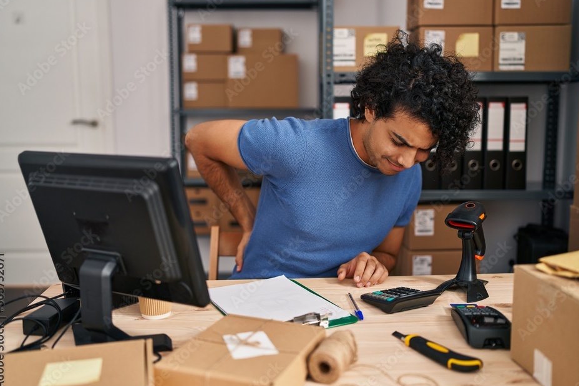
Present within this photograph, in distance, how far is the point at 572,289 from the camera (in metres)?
0.68

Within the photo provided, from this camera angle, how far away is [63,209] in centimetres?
83

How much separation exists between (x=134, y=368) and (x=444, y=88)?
0.93 metres

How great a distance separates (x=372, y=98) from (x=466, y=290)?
541mm

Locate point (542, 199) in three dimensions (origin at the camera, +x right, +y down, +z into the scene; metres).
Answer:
(1.21, 0.03, 2.31)

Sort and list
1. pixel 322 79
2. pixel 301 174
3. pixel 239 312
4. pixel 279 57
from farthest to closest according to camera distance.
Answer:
pixel 279 57 → pixel 322 79 → pixel 301 174 → pixel 239 312

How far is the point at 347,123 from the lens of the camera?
1.41 m

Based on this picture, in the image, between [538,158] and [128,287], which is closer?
[128,287]

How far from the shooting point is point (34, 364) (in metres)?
0.70

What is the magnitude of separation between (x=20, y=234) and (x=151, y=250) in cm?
280

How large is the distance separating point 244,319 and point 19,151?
273 centimetres

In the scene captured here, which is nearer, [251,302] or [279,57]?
[251,302]

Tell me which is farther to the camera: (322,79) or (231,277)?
(322,79)

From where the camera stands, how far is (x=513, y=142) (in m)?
2.09

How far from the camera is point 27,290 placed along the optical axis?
121 inches

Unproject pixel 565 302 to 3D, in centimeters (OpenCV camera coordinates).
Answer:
(38, 15, 67)

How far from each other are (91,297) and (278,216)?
0.66 m

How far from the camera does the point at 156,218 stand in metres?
0.75

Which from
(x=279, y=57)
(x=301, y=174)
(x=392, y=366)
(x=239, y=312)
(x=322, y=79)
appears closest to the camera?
(x=392, y=366)

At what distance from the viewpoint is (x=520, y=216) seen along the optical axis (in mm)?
2497

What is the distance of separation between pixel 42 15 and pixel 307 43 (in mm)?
1650

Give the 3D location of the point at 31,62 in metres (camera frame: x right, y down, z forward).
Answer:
(-1.59, -0.81, 3.04)

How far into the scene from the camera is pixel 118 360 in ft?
2.26
